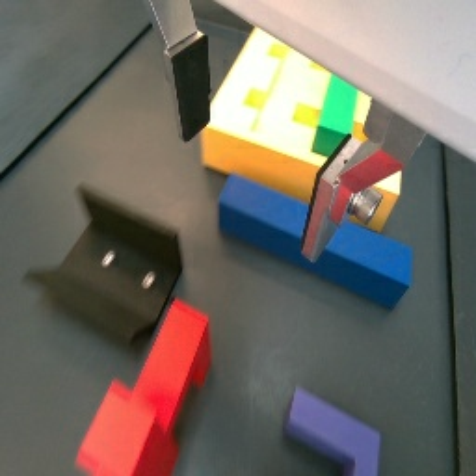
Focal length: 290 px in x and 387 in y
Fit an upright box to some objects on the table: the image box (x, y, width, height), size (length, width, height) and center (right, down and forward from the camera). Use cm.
- blue rectangular block: [219, 175, 194, 134]; [19.7, 3.9, 3.7]; [7.6, 0.2, 31.7] cm
- black metal bracket: [28, 186, 154, 154]; [11.9, 8.5, 4.7]; [-12.9, 2.4, 28.5] cm

